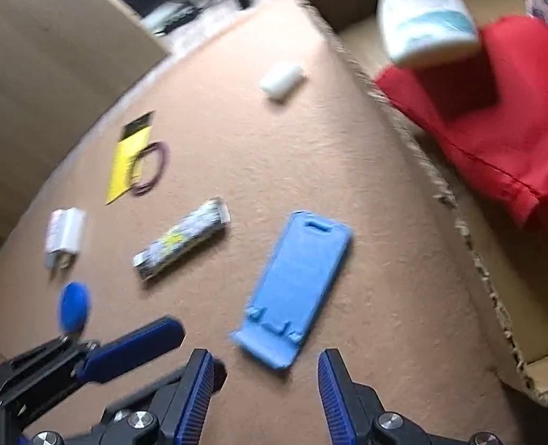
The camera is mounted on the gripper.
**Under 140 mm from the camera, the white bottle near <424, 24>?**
yep

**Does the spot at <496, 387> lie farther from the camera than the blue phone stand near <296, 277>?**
nope

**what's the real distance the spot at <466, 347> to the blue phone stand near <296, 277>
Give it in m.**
0.09 m

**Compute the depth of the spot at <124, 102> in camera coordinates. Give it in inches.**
15 in

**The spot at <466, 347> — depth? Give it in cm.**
12 cm

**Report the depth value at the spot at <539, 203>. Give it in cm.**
8 cm

